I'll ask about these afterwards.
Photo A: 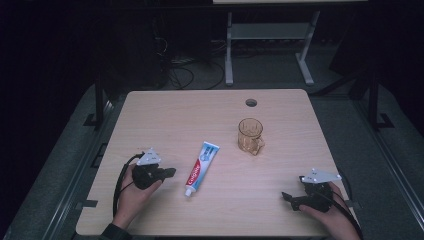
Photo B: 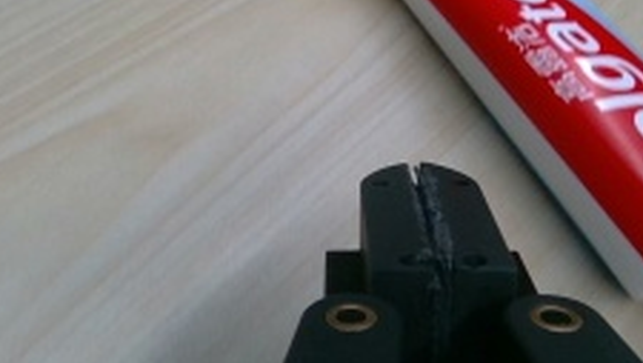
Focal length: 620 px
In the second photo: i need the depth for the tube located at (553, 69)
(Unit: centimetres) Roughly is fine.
approx. 14cm
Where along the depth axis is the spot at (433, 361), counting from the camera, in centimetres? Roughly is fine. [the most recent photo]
approx. 8cm
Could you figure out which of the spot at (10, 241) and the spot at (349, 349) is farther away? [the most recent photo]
the spot at (10, 241)
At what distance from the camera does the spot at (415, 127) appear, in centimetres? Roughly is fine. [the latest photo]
approx. 17cm
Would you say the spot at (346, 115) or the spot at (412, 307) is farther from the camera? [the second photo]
the spot at (346, 115)
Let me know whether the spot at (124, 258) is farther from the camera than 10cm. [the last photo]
yes
